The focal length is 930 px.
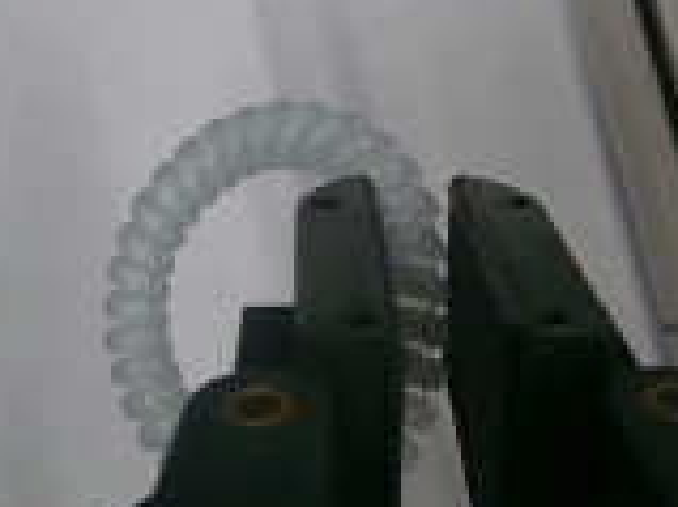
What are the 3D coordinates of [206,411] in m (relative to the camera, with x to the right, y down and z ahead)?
(-0.010, 0.012, 0.070)

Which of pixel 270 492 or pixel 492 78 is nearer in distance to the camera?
pixel 270 492

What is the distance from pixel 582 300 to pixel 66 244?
0.489ft

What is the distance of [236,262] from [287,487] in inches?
5.76

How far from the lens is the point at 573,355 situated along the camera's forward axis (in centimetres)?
7.5

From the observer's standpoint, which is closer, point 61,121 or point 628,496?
point 628,496

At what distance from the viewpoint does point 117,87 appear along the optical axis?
8.18 inches

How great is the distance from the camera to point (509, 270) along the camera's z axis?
0.278 ft

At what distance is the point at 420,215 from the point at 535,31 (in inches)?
4.91

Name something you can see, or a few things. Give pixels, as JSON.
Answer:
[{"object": "spiral hair tie", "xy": [253, 253]}]

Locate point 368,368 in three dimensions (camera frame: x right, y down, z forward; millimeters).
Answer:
(2, 9, 76)

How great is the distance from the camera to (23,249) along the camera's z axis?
204 mm

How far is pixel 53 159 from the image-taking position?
0.675ft

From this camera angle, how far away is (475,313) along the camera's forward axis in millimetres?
87

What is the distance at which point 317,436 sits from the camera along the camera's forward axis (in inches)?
2.63

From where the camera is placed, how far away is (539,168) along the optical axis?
0.701 ft

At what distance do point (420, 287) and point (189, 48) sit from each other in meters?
0.126
